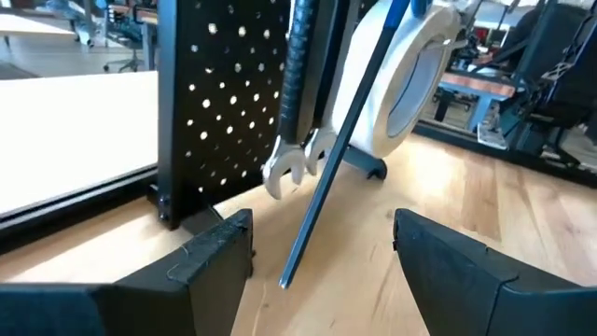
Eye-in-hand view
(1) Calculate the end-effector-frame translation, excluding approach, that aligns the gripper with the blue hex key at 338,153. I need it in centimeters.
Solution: 0.6 right, then 1.7 up
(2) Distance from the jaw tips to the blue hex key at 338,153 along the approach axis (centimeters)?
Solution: 3.0
